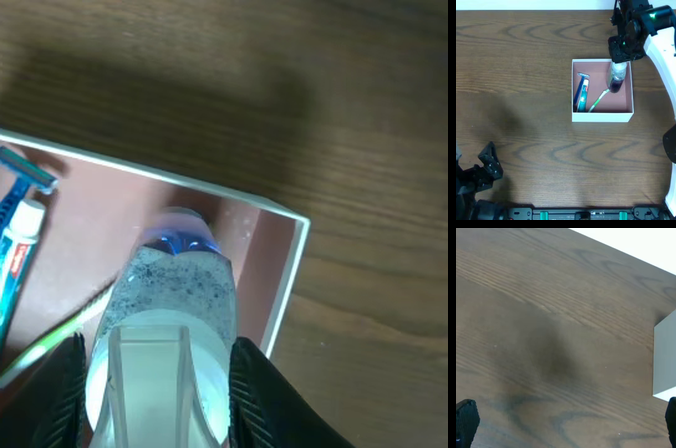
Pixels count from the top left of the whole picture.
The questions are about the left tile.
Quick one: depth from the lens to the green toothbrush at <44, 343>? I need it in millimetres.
252

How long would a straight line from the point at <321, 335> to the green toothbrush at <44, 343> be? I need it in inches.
7.2

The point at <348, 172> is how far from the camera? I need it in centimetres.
26.0

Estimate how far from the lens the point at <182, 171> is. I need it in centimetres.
24.8

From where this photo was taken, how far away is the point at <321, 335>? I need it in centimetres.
27.6

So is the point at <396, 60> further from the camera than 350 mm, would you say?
no

